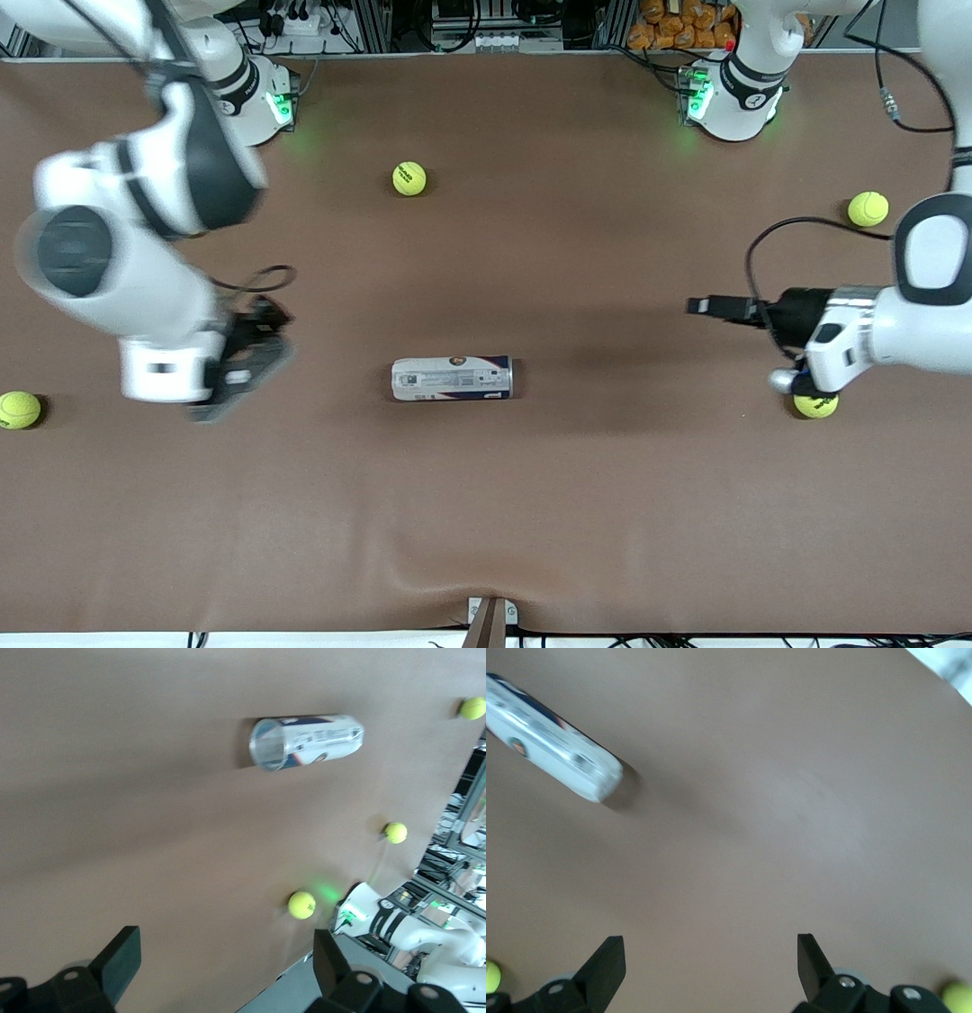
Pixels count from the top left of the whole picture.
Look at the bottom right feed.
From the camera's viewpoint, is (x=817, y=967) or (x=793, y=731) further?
(x=793, y=731)

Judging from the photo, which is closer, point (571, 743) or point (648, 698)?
point (571, 743)

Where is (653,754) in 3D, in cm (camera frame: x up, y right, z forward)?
(12.1, -12.1, 45.9)

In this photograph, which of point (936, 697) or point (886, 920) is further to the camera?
point (886, 920)

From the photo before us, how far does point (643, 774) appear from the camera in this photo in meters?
0.465

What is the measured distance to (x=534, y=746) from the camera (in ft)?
1.279

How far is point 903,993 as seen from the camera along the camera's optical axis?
0.313 ft

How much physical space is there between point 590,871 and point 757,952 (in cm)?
32.4

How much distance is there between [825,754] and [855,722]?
0.206 feet

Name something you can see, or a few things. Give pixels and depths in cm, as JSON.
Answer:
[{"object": "can", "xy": [550, 740], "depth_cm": 39.0}]

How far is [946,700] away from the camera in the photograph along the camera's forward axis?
429 mm

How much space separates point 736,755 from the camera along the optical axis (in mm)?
456

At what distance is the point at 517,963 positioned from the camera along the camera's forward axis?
0.537 metres

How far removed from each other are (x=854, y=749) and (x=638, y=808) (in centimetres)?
35.2

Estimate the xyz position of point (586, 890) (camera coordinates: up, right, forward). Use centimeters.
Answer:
(-10.3, -25.1, 50.7)

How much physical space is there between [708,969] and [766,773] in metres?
0.363

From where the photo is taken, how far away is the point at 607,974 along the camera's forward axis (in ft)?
0.416

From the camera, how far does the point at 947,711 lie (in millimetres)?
432
